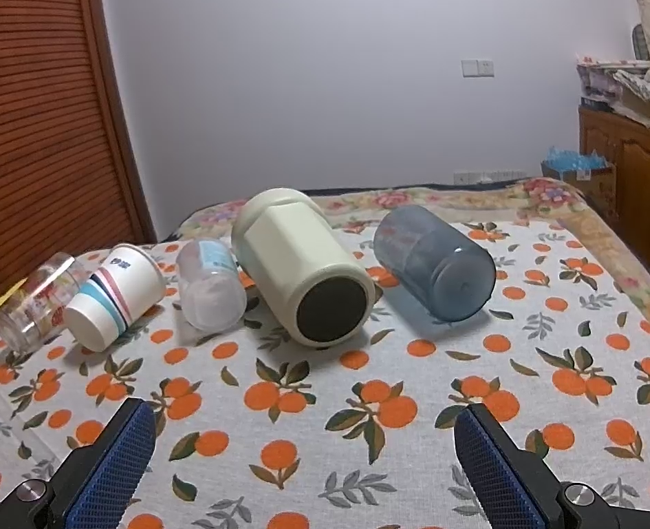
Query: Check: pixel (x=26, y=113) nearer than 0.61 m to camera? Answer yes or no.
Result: no
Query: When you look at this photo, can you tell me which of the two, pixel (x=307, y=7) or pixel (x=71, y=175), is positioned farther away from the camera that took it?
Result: pixel (x=307, y=7)
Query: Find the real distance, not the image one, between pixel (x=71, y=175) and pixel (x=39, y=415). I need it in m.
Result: 1.020
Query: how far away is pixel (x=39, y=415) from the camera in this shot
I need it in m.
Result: 0.255
